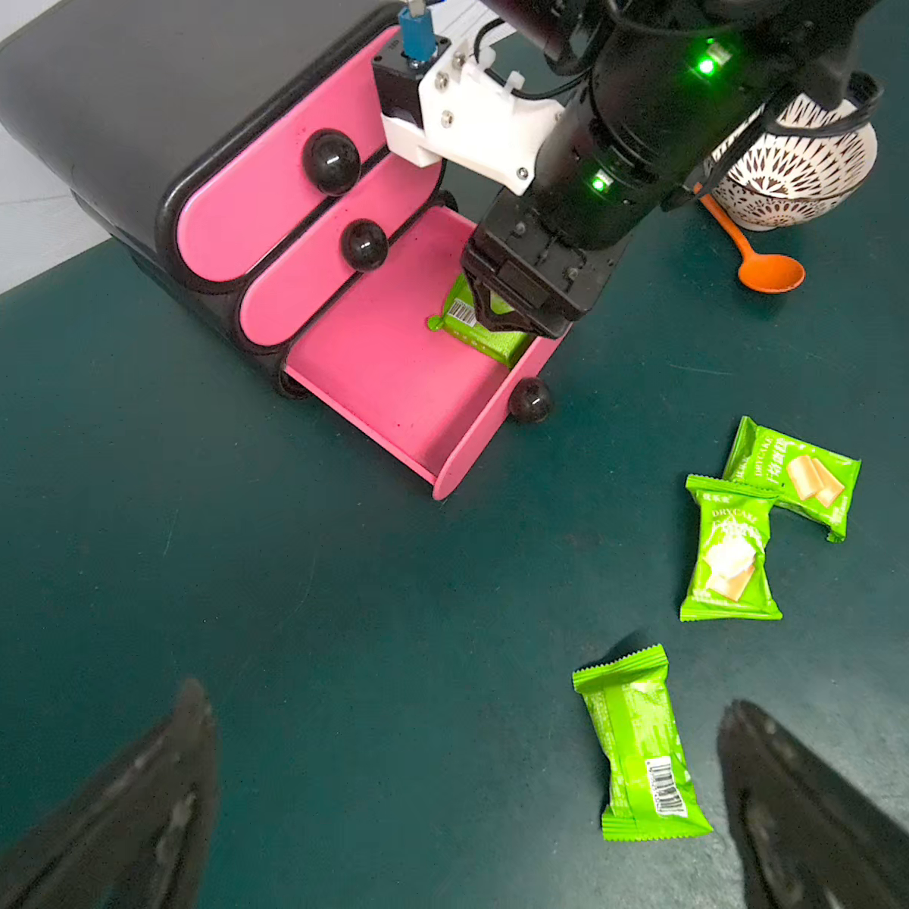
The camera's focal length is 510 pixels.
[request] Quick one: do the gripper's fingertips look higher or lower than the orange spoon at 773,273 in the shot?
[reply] lower
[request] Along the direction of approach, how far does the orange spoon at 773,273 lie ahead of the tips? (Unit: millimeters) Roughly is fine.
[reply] 328
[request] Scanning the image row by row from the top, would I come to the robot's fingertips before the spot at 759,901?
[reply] yes
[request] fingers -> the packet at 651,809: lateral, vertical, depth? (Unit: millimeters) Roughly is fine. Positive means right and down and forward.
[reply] 90, 179, 86
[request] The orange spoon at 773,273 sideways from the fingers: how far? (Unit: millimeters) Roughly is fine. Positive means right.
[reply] 224
